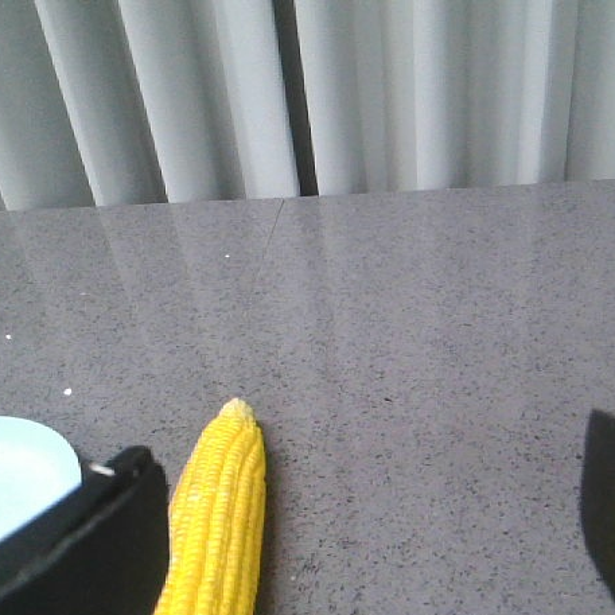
To push the corn at (x=206, y=599) off the farther of the photo's left and right edges, which side of it do I poke, left or right? Answer: Left
I want a half-size crop that includes the corn at (x=206, y=599). Which half do I discard, right or left? Answer: Right
To set a cup down right next to the plate at (x=7, y=467), which side of the image should it go on, right or left? Answer: Left
